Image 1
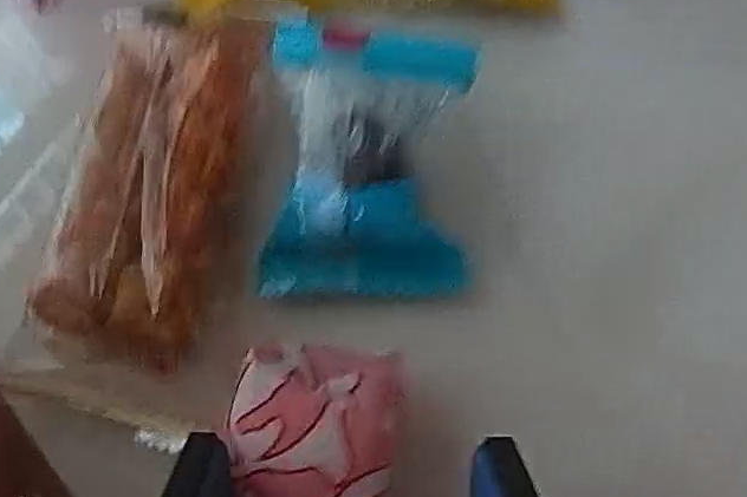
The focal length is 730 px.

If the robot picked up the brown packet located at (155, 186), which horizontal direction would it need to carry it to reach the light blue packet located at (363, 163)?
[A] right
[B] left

A

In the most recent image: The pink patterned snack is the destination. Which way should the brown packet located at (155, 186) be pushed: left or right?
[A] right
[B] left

A

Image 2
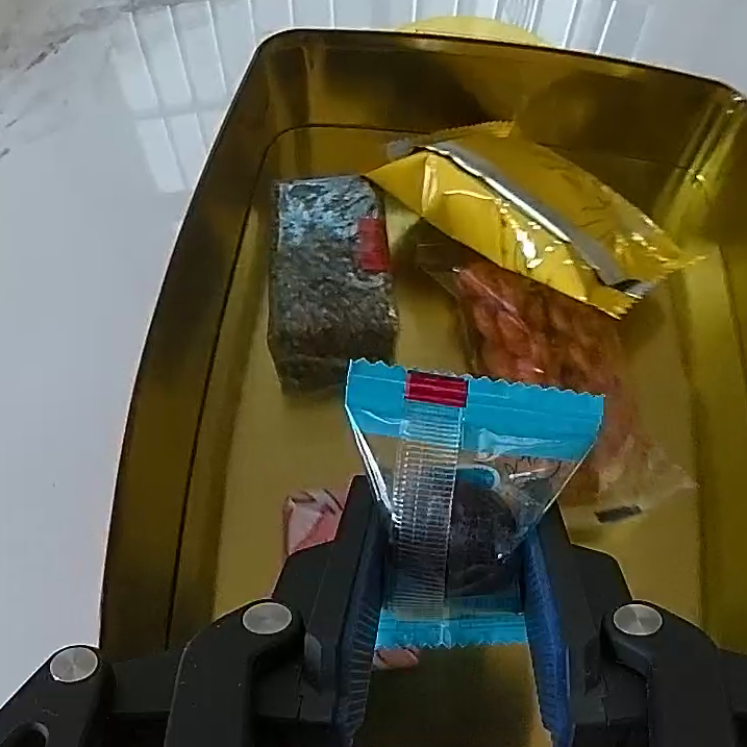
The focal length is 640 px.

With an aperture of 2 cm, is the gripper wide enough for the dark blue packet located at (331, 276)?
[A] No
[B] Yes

A

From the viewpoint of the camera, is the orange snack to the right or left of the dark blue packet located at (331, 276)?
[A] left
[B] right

B

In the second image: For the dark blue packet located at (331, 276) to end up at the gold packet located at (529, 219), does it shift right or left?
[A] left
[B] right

B

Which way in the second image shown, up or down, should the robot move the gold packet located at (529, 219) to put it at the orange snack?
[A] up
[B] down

B

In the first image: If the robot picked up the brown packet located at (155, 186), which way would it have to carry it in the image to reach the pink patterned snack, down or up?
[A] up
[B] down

B

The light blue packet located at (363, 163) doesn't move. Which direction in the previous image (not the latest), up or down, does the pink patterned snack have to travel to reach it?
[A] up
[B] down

A

